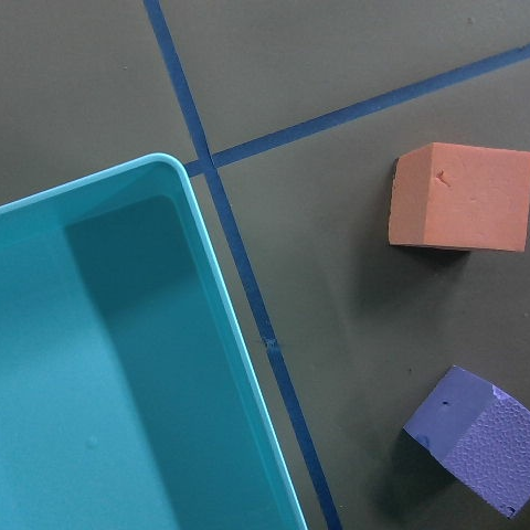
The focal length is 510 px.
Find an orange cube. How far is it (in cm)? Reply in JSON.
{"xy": [460, 198], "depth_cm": 30.4}
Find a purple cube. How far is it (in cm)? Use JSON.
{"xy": [483, 441], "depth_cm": 31.5}
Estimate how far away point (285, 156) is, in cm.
35.7
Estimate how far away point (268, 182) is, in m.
0.358
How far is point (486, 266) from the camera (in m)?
0.367
